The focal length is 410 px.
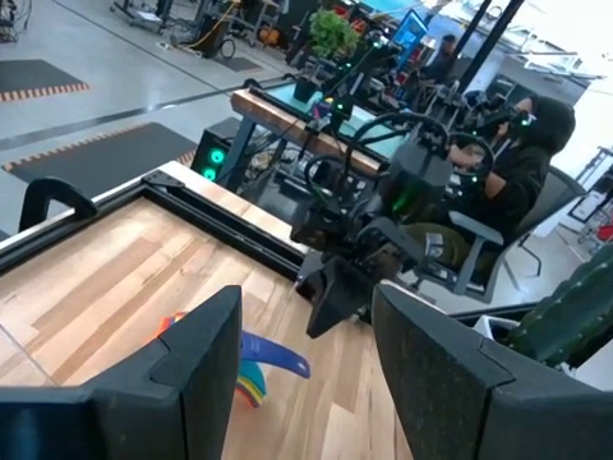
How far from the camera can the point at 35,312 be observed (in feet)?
1.375

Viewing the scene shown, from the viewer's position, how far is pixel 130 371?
60 millimetres

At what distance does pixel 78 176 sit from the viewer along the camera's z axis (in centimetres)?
217.2

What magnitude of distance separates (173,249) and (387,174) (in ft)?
1.140

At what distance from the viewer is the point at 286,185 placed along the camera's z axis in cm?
290.1

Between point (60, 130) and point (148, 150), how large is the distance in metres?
0.562

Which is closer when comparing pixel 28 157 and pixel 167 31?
pixel 28 157

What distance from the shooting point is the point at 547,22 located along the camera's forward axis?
4.694 m

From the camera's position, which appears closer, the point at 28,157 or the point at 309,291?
the point at 309,291

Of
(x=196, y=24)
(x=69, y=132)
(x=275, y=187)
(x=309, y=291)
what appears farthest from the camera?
(x=196, y=24)

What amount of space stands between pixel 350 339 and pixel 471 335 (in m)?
0.594

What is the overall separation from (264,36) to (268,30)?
9.7 cm

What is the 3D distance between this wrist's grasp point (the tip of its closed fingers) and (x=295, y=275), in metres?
0.597

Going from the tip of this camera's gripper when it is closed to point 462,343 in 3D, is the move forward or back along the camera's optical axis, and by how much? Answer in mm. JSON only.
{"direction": "back", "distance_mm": 35}

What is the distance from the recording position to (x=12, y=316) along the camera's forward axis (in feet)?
1.318

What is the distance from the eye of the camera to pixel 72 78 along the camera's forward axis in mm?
3200

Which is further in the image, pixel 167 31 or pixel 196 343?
pixel 167 31

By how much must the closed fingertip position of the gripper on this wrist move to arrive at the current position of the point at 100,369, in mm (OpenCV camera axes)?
(-212, 123, 294)

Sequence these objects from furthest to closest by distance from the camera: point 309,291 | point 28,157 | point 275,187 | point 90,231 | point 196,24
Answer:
point 196,24
point 275,187
point 28,157
point 90,231
point 309,291

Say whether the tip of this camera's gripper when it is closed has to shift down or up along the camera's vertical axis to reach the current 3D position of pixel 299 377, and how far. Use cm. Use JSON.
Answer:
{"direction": "down", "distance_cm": 17.0}

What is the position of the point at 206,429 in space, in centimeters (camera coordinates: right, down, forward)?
(-1.7, 3.4, 6.9)

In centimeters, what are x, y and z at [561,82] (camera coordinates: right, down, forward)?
(282.0, -164.0, 480.3)

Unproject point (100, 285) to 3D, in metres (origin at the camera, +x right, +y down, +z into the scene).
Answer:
(-0.257, 0.069, 0.494)

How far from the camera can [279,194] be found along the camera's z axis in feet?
9.823

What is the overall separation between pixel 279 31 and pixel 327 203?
5623 mm

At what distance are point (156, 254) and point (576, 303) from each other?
0.544 metres

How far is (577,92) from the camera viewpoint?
477.6 centimetres
